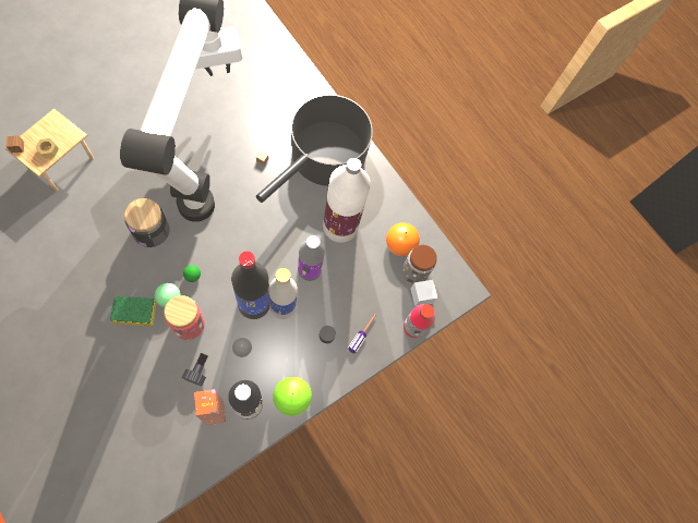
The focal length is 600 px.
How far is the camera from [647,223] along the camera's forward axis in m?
2.586

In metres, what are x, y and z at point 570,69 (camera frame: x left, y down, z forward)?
(-0.915, -0.793, 2.472)

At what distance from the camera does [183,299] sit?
1.276 metres

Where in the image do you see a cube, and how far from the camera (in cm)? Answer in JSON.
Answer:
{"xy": [423, 292], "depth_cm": 141.4}

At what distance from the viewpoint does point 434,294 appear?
1414mm

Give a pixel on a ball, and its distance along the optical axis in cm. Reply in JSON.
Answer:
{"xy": [242, 347], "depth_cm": 132.8}

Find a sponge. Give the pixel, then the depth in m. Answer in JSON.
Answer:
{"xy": [133, 311], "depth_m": 1.343}

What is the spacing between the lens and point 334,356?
1.385 metres

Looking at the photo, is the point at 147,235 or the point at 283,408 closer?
the point at 283,408

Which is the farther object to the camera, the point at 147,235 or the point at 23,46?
the point at 23,46

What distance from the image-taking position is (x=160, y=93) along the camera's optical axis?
3.519 ft

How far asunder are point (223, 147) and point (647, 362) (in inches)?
72.59

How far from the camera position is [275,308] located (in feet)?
4.391

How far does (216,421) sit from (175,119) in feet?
2.023

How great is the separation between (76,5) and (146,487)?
1.286 meters

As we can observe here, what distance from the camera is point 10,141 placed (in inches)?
53.09

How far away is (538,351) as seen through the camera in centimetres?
233.4

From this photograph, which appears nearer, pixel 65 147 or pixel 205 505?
pixel 65 147

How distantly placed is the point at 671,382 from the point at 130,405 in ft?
6.660

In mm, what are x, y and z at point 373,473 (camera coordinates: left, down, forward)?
(-87, 748, 2115)

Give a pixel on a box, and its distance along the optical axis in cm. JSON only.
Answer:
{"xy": [209, 406], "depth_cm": 113.2}
